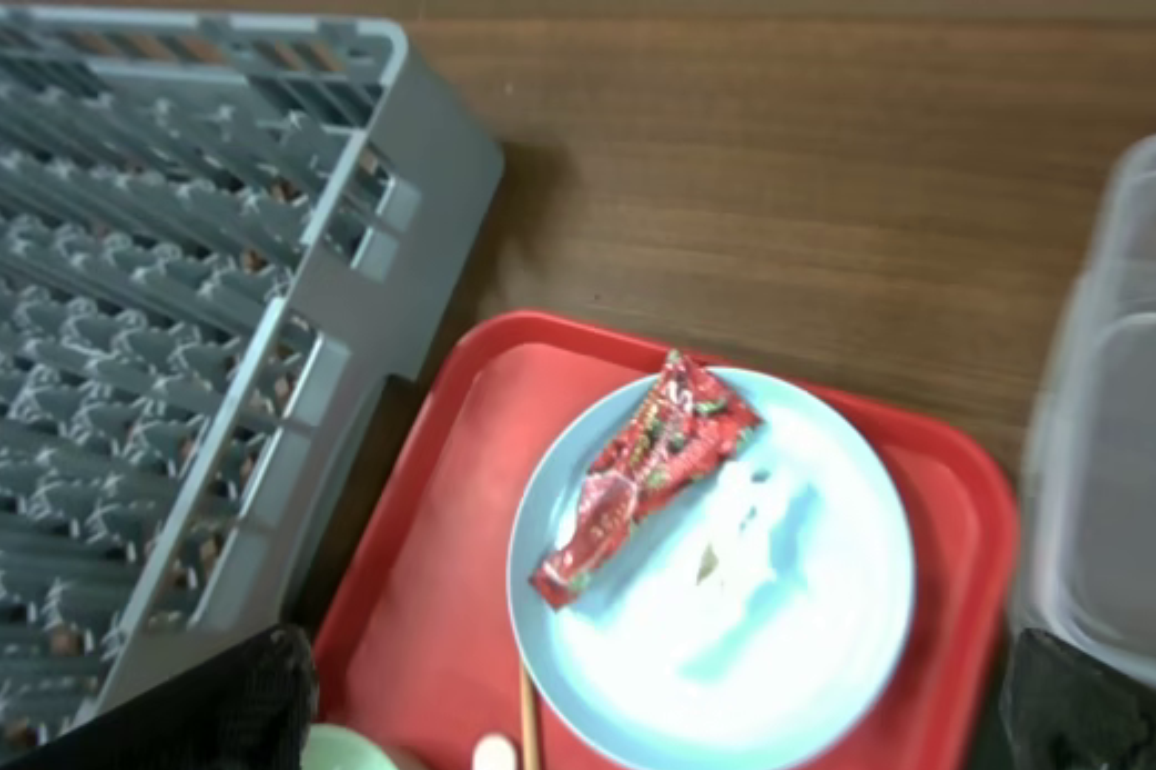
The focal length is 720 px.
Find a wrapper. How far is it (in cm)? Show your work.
Location: (646, 469)
Edges: (548, 599), (720, 379)
Size in the image = √((720 − 548)² + (599 − 379)²) = 279 px
Physical size ≈ 13.3 cm
Depth = focal length × physical size / size in the image = 720 × 13.3 / 279 = 34.3 cm
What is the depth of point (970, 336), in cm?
34.8
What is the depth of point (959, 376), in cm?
34.3
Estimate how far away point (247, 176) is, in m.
0.48
